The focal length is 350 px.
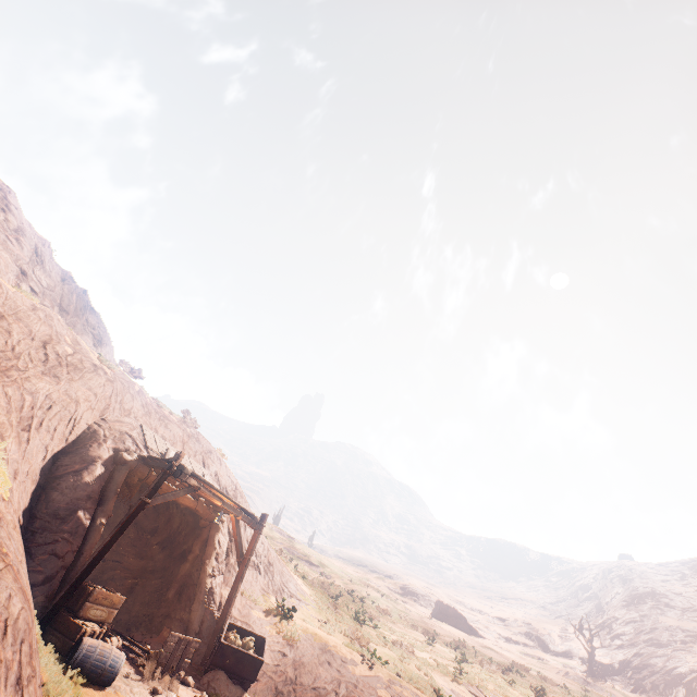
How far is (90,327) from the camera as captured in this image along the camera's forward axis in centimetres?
4194

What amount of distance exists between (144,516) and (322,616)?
9649 millimetres

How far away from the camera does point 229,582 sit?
1421 centimetres

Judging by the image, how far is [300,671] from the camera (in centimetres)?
1141

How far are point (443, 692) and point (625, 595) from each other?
71413 millimetres

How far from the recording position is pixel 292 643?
12.4 metres

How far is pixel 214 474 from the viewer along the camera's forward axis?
17188 millimetres

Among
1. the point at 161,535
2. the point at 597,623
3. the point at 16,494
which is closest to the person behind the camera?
the point at 16,494

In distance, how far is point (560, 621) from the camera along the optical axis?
63469mm

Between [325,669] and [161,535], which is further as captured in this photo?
[161,535]

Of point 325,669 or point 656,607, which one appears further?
point 656,607

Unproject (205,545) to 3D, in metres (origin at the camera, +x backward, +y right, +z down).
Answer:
(-14.24, -5.85, 8.03)

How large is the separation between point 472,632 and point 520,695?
32485 millimetres

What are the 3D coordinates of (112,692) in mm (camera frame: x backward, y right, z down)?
(-7469, -5053, 7364)

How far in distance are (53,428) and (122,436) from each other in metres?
2.05

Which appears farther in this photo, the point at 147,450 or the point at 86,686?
the point at 147,450

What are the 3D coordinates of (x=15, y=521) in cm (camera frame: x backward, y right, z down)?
(-656, -626, 325)

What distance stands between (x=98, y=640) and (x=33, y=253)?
37662 mm

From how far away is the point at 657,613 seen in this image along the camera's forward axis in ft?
175

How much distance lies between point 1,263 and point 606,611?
97.4 meters

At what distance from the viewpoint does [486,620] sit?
2286 inches

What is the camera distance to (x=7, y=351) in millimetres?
10930

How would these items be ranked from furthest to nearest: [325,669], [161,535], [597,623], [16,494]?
[597,623], [161,535], [325,669], [16,494]
